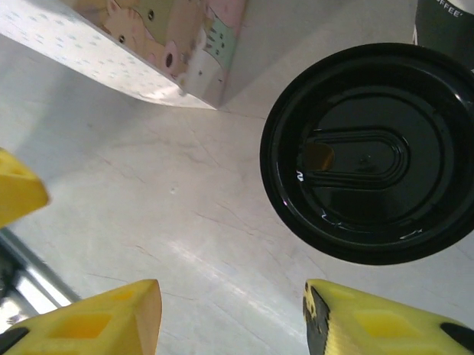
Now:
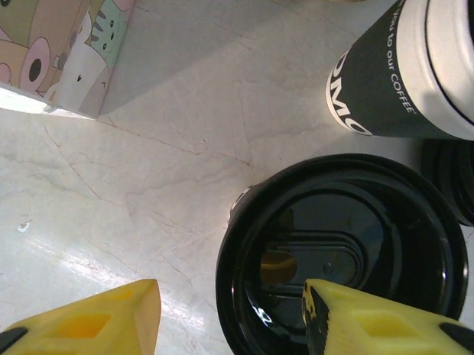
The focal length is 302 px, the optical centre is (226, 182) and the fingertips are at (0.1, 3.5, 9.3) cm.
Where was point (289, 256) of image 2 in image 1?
[328, 149]
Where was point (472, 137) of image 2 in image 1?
out of view
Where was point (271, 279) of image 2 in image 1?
[312, 167]
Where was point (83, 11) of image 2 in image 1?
[197, 25]
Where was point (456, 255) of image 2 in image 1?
out of view
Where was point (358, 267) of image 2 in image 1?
[398, 157]
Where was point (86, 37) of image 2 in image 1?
[202, 44]
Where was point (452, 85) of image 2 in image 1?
out of view
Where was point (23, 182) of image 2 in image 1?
[173, 159]
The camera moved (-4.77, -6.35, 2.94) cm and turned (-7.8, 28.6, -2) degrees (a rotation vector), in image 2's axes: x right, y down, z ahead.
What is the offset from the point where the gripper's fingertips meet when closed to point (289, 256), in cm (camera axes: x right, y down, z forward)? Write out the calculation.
In image 1: (328, 149)
Lens distortion: small
Corrected for the turn = (328, 149) rotated by (7.8, -28.6, 2) degrees = (175, 109)
Disparity in y = 109 - 256 = -147 px
Pixels from centre = 109 - 182 = -73 px
Depth = (focal length × move down - pixels from centre × move ahead) / disparity = (302 × (-6.35) - (-73) × 2.94) / (-147) = (-1917.7 - (-214.62)) / (-147) = -1703.08 / (-147) = 11.6 cm
Right of the camera = (x - centre x) × depth / focal length = (289 - 226) × 11.6 / 302 = 2.4 cm
Down from the camera = (y - centre y) × depth / focal length = (256 - 182) × 11.6 / 302 = 2.8 cm
From the fingertips = (right, down, depth) - fingertips = (2.4, 2.8, 11.6) - (0.1, 3.5, 9.3) = (2.3, -0.7, 2.3) cm
Would the fingertips close on that exact spot? no
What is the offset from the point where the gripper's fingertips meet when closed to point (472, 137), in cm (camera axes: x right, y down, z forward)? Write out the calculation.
In image 1: out of view, so can't triangulate
Depth ≈ 12.2 cm
Right of the camera ≈ 10.1 cm
Down from the camera ≈ -1.8 cm
From the fingertips = (right, down, depth) - fingertips = (10.1, -1.8, 12.2) - (0.1, 3.5, 9.3) = (10.0, -5.3, 2.9) cm
Would the fingertips close on that exact spot? no
